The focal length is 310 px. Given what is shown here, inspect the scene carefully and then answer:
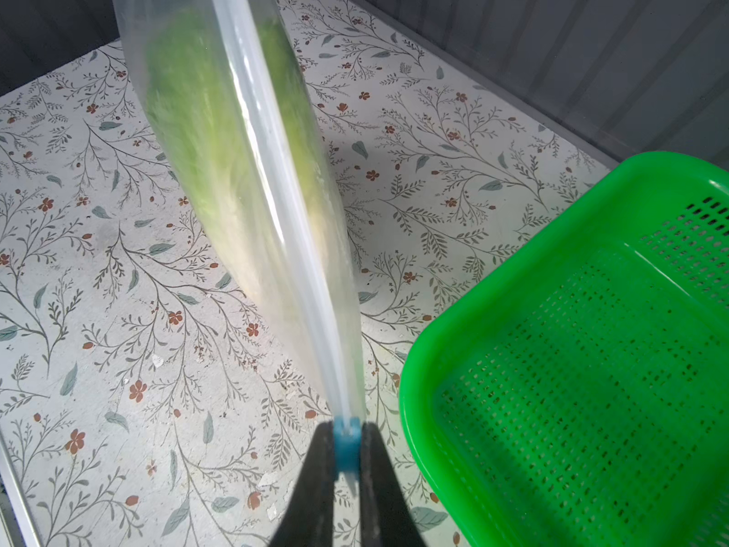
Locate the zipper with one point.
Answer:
(278, 188)

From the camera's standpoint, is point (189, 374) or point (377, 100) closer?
point (189, 374)

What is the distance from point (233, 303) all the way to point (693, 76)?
55.5cm

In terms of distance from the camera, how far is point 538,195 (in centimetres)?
40.3

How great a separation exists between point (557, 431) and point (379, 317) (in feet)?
0.632

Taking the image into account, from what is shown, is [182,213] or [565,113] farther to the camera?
[565,113]

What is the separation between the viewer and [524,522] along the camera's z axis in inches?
10.70

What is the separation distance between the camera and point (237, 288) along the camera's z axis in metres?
0.342

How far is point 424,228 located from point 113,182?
41.4cm

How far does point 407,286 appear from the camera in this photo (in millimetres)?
351

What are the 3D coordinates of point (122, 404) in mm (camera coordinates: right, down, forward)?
(-241, 122, 295)

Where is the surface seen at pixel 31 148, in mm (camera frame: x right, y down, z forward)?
(-475, -166, 407)

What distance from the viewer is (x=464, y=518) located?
0.634ft

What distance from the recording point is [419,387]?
22.5 cm

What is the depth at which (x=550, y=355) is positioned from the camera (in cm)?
32.4

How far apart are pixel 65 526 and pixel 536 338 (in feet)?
1.533

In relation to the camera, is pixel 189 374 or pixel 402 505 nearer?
pixel 402 505

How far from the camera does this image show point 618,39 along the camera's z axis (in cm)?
37.2
